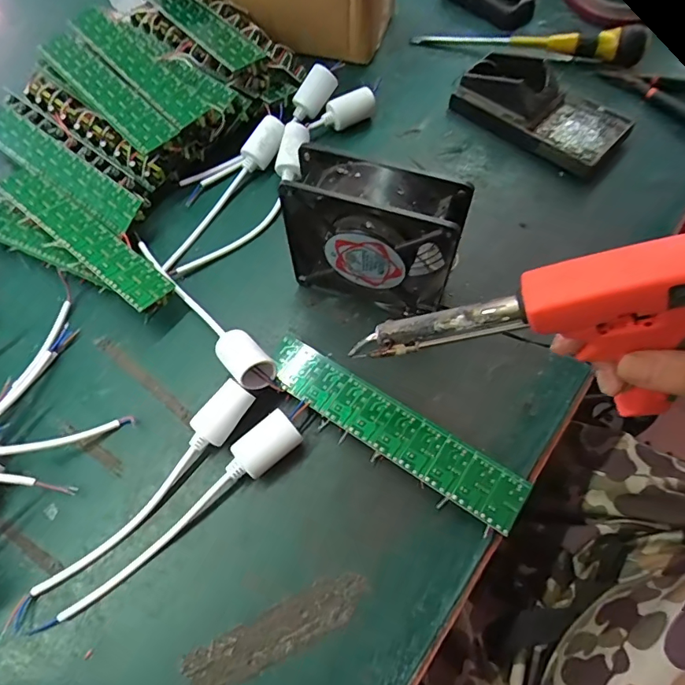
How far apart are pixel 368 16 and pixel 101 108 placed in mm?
284

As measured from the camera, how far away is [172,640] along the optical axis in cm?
30.0

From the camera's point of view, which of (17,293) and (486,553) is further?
(17,293)

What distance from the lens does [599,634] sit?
1.079 ft

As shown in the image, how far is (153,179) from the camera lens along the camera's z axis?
17.67 inches

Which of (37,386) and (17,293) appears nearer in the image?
(37,386)

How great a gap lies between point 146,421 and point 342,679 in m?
0.22

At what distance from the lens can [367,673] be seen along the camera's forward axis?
0.29 meters

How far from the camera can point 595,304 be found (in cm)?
22.6

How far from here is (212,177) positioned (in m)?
0.47

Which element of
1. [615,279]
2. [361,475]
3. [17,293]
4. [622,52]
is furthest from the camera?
[622,52]

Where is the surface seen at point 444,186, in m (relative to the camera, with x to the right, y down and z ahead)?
(0.064, -0.098, 0.304)

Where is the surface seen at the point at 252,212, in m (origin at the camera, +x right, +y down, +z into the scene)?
(-0.088, -0.127, 0.472)

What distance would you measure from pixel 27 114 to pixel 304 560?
0.48 m

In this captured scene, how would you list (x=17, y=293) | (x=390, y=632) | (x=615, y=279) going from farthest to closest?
(x=17, y=293)
(x=390, y=632)
(x=615, y=279)

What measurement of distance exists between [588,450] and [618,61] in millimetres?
395

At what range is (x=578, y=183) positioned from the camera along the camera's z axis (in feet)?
1.45

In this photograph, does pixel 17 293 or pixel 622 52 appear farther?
pixel 622 52

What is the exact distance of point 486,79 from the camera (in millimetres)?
463

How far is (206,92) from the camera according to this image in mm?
457

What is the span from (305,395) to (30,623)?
225 mm

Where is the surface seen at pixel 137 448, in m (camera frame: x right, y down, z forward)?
(-0.150, 0.078, 0.354)

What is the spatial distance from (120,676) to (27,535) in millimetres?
113
